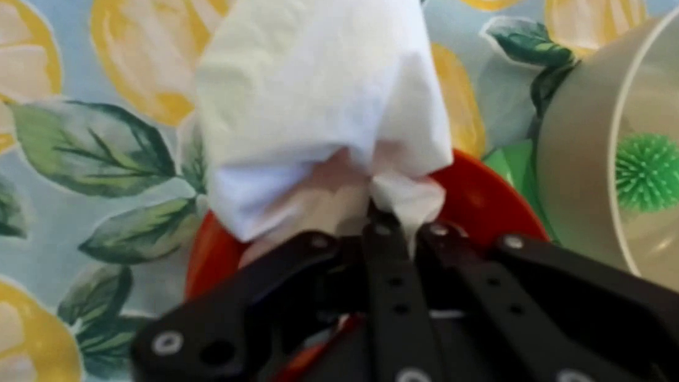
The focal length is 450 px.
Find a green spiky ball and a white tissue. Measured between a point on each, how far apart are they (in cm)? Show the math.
Green spiky ball: at (655, 163), depth ≈ 20.8 cm
White tissue: at (324, 120), depth ≈ 13.9 cm
Gap in the image plane ≈ 15.6 cm
Depth gap = 20.8 − 13.9 = 6.9 cm
Total distance = √(gap in the image plane² + depth gap²) = √(15.6² + 6.9²) = 17.1 cm
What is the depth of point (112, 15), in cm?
18.2
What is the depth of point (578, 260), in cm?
11.3
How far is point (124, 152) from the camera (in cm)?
18.3
